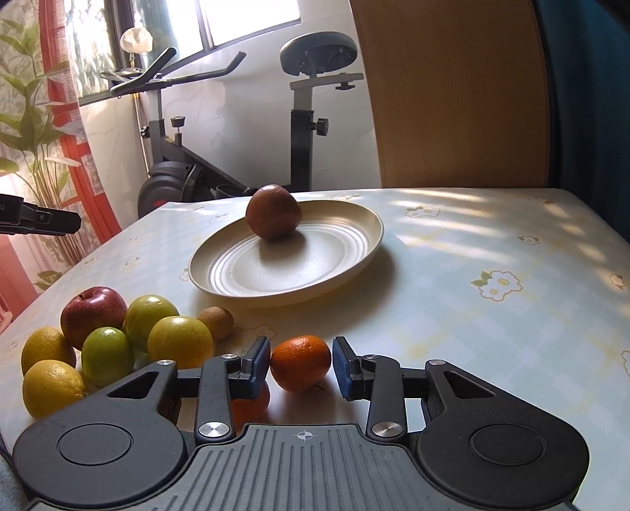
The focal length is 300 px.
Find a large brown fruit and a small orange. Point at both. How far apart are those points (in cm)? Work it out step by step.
Large brown fruit: at (272, 213), depth ≈ 30.8 cm
Small orange: at (300, 361), depth ≈ 13.3 cm
Gap in the image plane ≈ 11.0 cm
Depth gap = 30.8 - 13.3 = 17.5 cm
Distance = √(gap in the image plane² + depth gap²) = √(11.0² + 17.5²) = 20.7 cm
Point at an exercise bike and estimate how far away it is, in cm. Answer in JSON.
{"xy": [180, 176], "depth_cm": 97.0}
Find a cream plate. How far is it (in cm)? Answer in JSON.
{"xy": [338, 236], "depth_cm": 30.8}
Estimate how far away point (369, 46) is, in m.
0.347
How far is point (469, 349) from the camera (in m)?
0.160
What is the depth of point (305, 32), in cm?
79.2
